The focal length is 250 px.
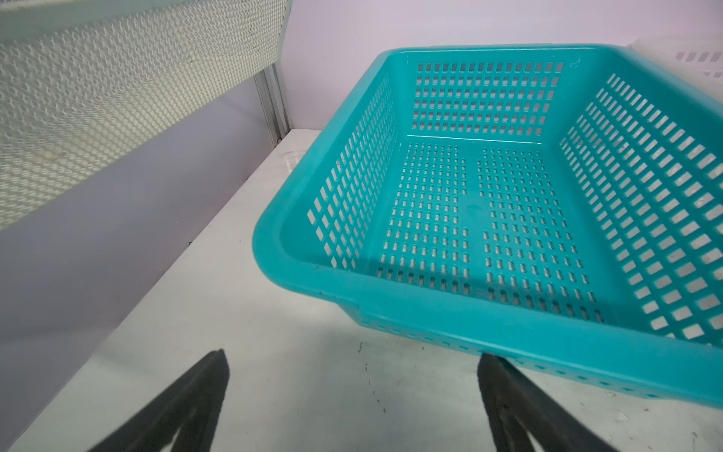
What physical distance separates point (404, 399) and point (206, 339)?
153 mm

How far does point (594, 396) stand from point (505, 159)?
0.803 feet

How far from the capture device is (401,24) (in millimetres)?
340

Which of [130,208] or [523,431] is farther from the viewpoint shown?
[130,208]

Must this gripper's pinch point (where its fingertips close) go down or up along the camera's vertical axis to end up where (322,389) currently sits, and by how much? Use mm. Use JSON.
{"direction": "down", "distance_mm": 52}

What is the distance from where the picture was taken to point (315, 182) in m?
0.159

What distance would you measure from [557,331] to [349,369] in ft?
0.433

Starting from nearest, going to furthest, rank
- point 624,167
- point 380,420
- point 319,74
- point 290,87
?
point 380,420, point 624,167, point 319,74, point 290,87

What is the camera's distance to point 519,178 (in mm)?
295

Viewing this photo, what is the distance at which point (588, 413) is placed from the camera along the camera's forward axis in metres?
0.148

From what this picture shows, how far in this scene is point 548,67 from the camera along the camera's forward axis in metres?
0.296

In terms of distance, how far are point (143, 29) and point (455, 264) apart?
23.6 centimetres

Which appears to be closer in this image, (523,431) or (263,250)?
(523,431)

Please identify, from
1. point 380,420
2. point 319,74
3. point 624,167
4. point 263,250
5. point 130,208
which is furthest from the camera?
point 319,74

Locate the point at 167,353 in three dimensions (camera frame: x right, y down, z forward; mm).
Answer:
(-143, 93, 194)

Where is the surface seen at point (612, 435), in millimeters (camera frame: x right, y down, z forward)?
(143, 110, 141)

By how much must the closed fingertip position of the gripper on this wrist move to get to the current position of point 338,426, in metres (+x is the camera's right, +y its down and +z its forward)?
(-0.009, 0.065, 0.060)

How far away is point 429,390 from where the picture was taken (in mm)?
163

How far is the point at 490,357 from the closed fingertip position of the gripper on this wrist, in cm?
4.9

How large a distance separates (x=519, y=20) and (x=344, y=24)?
22.2 centimetres

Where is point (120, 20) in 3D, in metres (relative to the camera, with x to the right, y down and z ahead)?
(-0.087, -0.070, 0.094)

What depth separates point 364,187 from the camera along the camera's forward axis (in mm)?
239

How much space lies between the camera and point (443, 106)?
0.345 m

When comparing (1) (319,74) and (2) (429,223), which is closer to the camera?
(2) (429,223)

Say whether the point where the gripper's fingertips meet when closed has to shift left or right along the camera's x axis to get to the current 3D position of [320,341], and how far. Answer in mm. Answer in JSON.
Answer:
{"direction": "left", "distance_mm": 25}

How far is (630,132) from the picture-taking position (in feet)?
0.719

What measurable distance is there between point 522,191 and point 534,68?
14.2 centimetres
